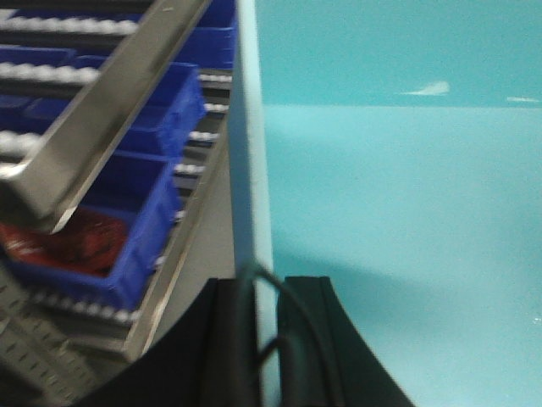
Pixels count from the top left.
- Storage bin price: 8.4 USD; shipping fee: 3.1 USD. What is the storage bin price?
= The storage bin price is 8.4 USD.
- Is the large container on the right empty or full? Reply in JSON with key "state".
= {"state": "empty"}
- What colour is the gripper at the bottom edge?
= The gripper is black.
- Compute the depth of the spot at pixel <91, 105> in camera coordinates. Give it in m. Just the number.
= 0.469
- What's the distance from my viewpoint to the pale light-blue rectangular plastic bin at pixel <382, 213> (m)? Just the number.
= 0.218
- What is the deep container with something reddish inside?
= It is a plastic bin on the rack.
